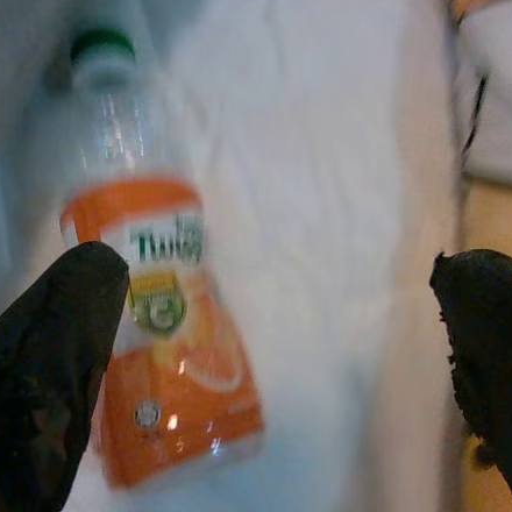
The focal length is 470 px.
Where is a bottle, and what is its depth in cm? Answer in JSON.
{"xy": [180, 410], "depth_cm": 15.5}
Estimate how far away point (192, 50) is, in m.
0.25
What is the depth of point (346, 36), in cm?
29.4
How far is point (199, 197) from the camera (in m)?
0.22
